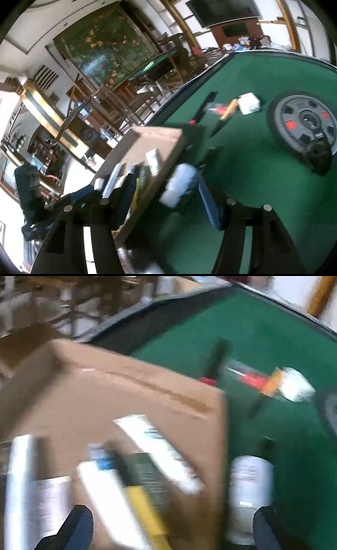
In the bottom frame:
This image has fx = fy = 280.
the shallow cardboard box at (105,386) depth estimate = 31.0 cm
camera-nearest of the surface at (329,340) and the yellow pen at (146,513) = The yellow pen at (146,513)
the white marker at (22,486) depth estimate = 18.4 cm
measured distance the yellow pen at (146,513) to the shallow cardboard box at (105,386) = 16.5 cm
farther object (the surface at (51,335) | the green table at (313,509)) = The surface at (51,335)
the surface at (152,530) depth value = 18.6 cm
